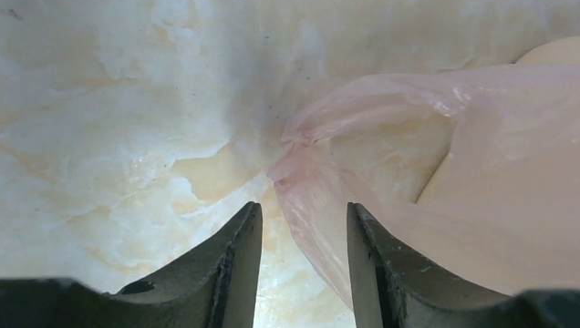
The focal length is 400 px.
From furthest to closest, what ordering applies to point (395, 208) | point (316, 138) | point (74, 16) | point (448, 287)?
point (395, 208), point (316, 138), point (74, 16), point (448, 287)

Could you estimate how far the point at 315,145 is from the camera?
211mm

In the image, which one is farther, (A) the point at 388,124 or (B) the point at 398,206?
(B) the point at 398,206

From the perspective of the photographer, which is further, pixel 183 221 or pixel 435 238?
pixel 435 238

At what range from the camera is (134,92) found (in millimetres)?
167

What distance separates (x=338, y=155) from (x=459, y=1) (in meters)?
0.10

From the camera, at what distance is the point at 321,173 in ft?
0.72

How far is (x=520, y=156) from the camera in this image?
24.1cm

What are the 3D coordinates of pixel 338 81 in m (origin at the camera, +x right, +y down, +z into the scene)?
(0.025, -0.042, 0.200)

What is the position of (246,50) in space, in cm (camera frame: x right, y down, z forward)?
(-1.9, -5.1, 17.7)

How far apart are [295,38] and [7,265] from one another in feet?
0.54

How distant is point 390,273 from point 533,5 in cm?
21.7

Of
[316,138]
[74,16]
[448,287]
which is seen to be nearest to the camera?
[448,287]

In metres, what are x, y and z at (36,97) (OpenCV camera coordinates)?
(-0.099, -0.026, 0.155)

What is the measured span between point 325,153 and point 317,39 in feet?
0.20

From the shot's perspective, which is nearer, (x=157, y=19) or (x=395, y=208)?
(x=157, y=19)

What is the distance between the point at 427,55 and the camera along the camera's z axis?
0.21 meters

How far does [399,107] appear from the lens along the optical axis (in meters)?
0.22

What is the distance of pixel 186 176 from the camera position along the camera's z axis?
192mm

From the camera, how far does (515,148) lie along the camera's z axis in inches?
9.45

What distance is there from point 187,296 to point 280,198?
0.485ft

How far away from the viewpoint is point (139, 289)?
7.7 cm

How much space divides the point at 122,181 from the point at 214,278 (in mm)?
115
